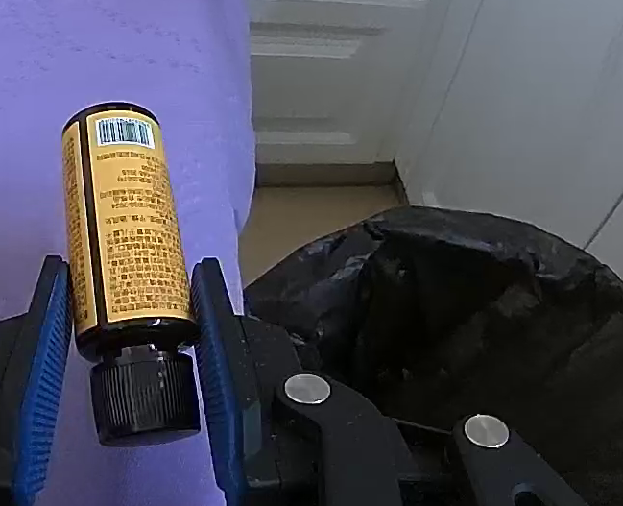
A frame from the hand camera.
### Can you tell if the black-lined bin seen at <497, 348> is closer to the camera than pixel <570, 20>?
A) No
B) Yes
B

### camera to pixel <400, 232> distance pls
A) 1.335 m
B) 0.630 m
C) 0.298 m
C

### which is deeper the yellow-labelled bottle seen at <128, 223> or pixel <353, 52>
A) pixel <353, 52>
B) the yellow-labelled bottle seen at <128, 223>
A

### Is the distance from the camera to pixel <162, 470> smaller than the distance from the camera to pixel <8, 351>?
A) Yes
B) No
B

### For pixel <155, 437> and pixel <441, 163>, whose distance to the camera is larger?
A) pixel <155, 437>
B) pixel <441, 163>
B

